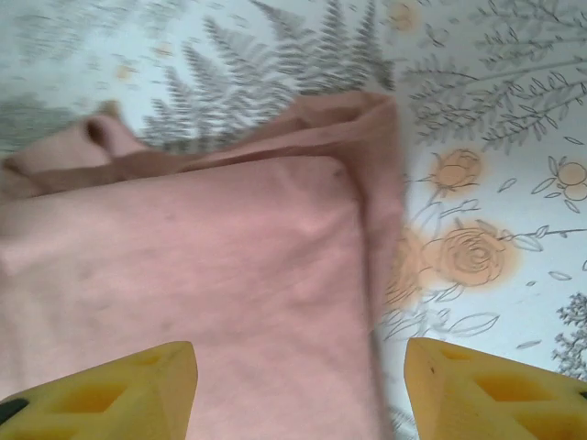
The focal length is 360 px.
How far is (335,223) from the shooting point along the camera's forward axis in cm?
15.7

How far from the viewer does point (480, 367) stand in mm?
73

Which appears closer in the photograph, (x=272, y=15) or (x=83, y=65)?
(x=272, y=15)

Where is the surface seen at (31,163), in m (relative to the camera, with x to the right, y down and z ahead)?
(-0.190, -0.040, 0.254)

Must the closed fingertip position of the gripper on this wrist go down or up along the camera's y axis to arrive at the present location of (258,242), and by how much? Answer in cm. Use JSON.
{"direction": "up", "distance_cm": 2.5}

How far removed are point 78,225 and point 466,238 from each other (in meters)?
0.20

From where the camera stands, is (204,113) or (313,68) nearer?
(313,68)

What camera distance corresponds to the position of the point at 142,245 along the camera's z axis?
0.18 m

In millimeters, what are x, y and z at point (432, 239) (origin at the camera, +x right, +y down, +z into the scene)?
(63, 9, 166)

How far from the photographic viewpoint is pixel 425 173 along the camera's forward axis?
0.17m

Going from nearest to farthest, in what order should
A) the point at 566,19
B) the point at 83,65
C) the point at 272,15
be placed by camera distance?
1. the point at 566,19
2. the point at 272,15
3. the point at 83,65

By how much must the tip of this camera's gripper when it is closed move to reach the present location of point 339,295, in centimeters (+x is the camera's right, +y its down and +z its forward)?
(1.8, -0.2, 6.5)

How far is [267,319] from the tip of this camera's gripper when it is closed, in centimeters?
7.7

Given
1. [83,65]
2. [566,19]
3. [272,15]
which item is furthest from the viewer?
[83,65]

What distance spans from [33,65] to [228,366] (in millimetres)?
257

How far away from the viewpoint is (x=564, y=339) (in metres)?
0.15

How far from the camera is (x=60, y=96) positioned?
248 mm

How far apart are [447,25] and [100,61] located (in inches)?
8.43

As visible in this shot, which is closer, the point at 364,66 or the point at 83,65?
the point at 364,66

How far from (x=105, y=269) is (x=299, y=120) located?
13.3cm

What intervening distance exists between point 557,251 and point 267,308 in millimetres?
128

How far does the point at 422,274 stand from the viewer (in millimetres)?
167

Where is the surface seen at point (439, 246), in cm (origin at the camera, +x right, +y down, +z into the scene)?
(6.6, 1.2, 16.5)

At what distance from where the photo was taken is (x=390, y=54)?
17.5cm

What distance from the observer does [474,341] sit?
158 millimetres

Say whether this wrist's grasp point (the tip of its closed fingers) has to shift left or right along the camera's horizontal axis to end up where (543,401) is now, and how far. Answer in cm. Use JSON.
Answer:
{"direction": "right", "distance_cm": 4.1}

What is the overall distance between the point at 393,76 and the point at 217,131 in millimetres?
99
